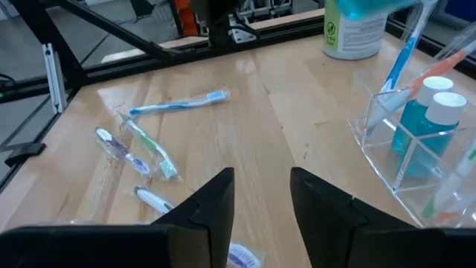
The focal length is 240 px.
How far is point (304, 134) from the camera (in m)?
0.333
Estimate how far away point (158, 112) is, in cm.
43.9
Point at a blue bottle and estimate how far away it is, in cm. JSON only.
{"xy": [436, 84], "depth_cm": 21.5}
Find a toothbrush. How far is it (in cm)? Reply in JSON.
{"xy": [219, 96], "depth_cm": 42.4}
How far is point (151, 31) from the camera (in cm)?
325.9
